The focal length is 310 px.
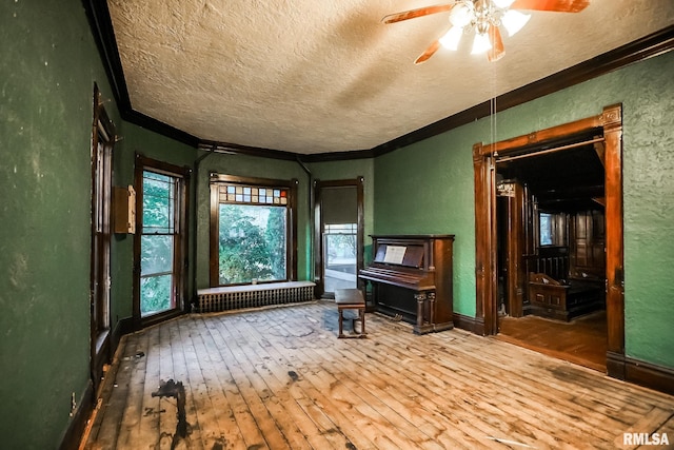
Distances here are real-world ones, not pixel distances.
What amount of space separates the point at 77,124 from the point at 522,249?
5.76 metres

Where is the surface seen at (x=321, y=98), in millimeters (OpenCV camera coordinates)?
(-183, -1514, 3658)

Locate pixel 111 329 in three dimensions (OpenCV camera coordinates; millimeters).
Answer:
(-2389, 1103, 3229)

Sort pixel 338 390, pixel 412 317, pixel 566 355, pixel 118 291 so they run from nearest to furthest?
pixel 338 390, pixel 566 355, pixel 118 291, pixel 412 317

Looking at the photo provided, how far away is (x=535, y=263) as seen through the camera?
17.2 feet

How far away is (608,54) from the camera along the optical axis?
274cm

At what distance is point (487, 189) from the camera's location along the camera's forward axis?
12.7 ft

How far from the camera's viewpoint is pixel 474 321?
396 centimetres

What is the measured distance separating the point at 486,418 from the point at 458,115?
138 inches

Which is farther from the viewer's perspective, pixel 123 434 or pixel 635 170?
pixel 635 170

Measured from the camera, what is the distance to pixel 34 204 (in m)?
1.37

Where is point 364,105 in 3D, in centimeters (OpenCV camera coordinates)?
(35, -151, 388)

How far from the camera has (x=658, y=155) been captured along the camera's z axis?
253 cm

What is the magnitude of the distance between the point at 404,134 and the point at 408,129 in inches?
10.2

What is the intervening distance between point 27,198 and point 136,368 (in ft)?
7.49

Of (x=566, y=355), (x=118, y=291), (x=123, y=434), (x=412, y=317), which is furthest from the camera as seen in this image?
(x=412, y=317)

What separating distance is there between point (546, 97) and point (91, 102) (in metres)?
4.22

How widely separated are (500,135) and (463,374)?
2.76m

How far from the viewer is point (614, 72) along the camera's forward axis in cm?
277

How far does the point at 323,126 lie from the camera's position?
463 cm

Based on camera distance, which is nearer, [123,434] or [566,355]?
[123,434]

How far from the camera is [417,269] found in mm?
4109

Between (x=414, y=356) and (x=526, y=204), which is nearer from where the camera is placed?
(x=414, y=356)
